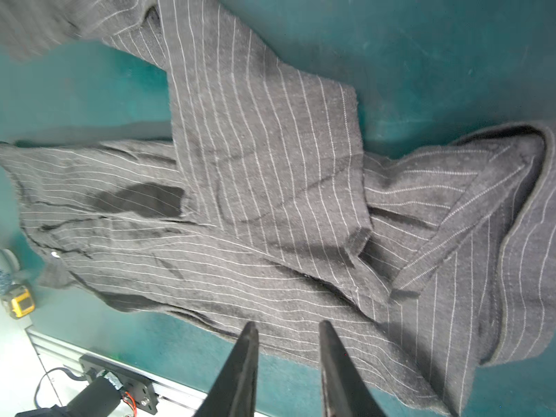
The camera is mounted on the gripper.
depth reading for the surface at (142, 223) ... 11.7 in.
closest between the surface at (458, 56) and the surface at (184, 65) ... The surface at (458, 56).
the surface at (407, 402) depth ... 7.3 in.
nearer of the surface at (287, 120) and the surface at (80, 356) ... The surface at (287, 120).
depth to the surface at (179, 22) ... 7.3 in.
